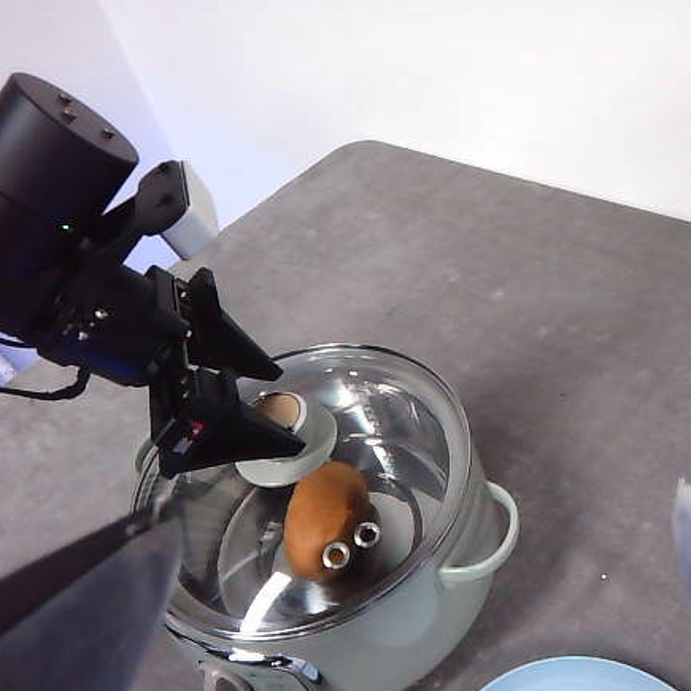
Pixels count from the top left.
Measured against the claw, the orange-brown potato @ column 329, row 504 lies left.
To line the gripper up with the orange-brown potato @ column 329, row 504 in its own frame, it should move 7.3 centimeters to the left and 19.4 centimeters down.
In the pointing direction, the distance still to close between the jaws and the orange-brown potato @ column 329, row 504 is 32.5 centimeters.
